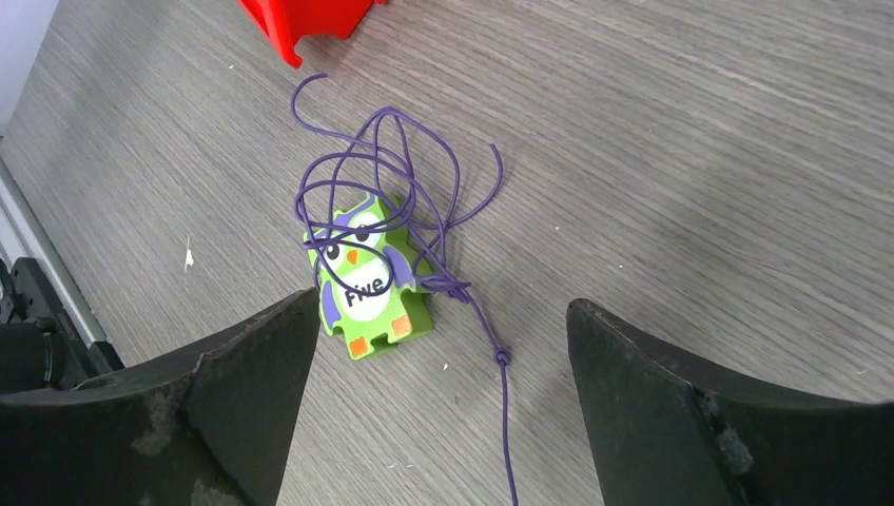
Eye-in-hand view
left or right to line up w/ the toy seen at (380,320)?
Confirmed: left.
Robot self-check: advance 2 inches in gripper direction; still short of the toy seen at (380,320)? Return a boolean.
False
